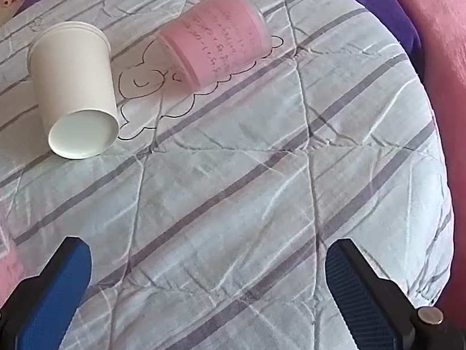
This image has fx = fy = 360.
If motion from the white paper cup seen at column 68, row 61's position to the pink cup seen at column 218, row 37's position continued one more equal step, would it end up to the right or left of the pink cup seen at column 218, row 37? -> Right.
Horizontally in the camera view, the space between the pink cup seen at column 218, row 37 and the white paper cup seen at column 68, row 61 lies on which side of the pink cup seen at column 218, row 37, left or right? -> Left.
